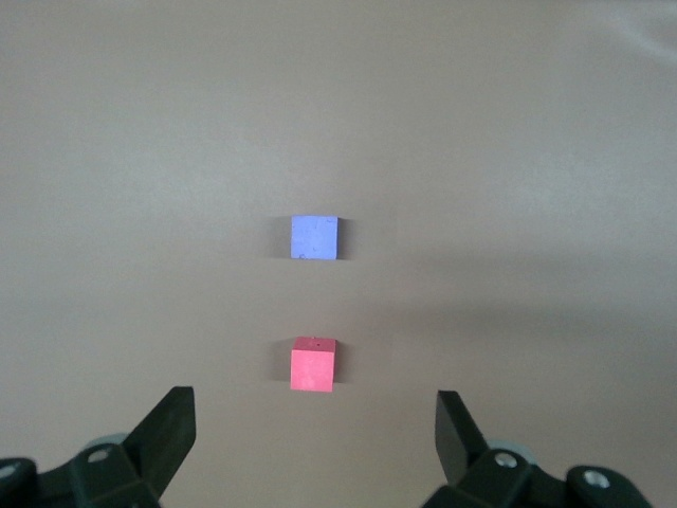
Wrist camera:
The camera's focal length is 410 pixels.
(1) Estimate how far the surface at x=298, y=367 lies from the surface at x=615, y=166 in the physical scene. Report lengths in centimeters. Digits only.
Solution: 54.6
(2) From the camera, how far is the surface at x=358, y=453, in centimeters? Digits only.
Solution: 65.0
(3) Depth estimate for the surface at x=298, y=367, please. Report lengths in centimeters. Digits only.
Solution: 57.8
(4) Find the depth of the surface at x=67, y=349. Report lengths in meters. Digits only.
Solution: 0.640
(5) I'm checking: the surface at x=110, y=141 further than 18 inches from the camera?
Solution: yes
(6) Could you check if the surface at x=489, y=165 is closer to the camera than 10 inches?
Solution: no
